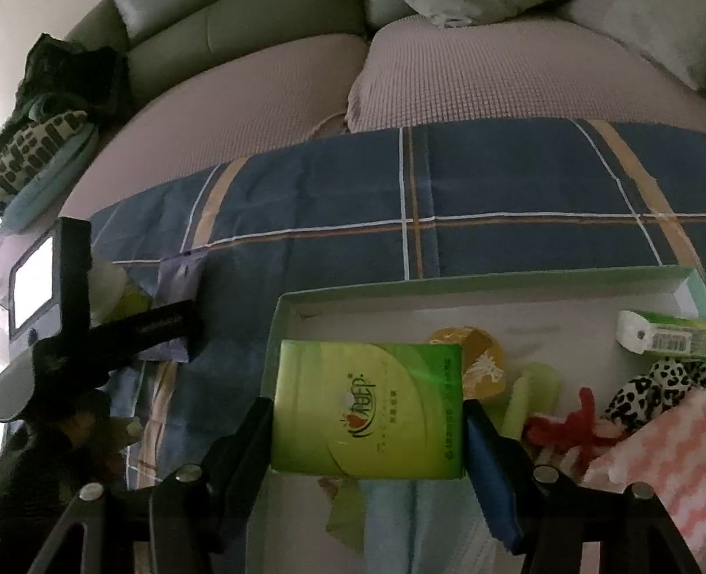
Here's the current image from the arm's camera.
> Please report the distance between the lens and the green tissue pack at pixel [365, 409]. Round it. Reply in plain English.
Estimated at 10 centimeters.
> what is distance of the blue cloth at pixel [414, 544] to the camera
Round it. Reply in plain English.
Looks like 12 centimeters.
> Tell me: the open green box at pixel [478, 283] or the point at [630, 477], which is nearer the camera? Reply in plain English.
Should be the point at [630, 477].
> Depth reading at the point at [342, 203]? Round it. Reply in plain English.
Roughly 30 centimeters.
